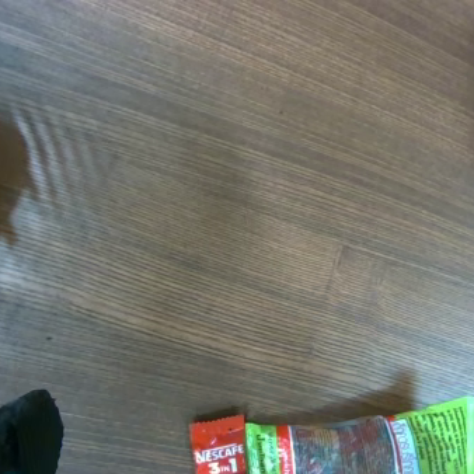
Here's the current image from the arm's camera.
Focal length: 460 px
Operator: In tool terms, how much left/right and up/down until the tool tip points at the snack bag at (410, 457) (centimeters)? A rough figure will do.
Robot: 8 to the right, then 17 down
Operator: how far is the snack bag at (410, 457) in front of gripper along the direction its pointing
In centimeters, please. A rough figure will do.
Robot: 13
